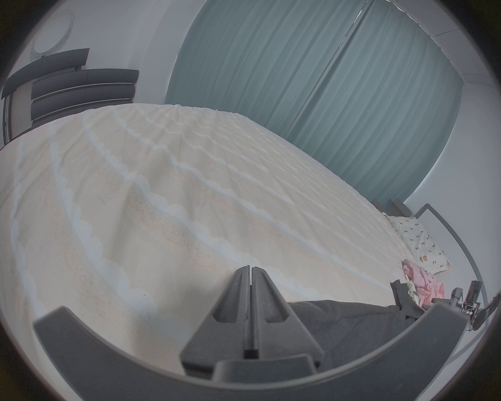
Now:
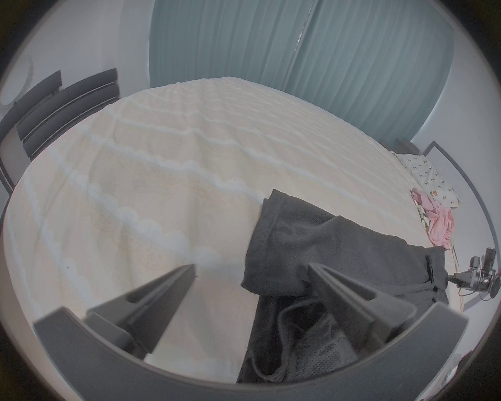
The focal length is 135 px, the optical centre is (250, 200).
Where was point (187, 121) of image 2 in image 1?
[147, 158]
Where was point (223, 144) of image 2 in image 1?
[165, 210]
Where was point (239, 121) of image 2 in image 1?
[213, 171]
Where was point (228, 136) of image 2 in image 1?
[182, 195]
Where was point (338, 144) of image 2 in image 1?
[333, 213]
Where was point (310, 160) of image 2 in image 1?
[293, 247]
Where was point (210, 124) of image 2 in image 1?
[170, 169]
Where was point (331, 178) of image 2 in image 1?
[316, 279]
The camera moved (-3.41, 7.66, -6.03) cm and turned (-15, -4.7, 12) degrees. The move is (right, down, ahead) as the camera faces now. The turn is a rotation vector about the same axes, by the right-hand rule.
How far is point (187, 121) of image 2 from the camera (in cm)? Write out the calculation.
Match in image 1: (147, 158)
Lens distortion: too large to triangulate
Depth: about 22.0 cm
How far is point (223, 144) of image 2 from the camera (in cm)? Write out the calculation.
Match in image 1: (165, 210)
Lens distortion: too large to triangulate
Depth: about 18.9 cm
